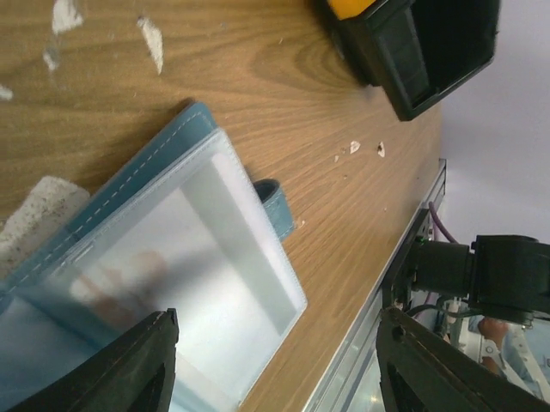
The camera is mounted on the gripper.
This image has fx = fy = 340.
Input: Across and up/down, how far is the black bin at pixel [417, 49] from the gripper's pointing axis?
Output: Right by 0.079 metres, up by 0.072 metres.
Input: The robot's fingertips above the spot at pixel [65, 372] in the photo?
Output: Yes.
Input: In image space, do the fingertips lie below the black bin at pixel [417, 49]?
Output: Yes.
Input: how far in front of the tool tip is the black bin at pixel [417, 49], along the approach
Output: 0.135 metres.
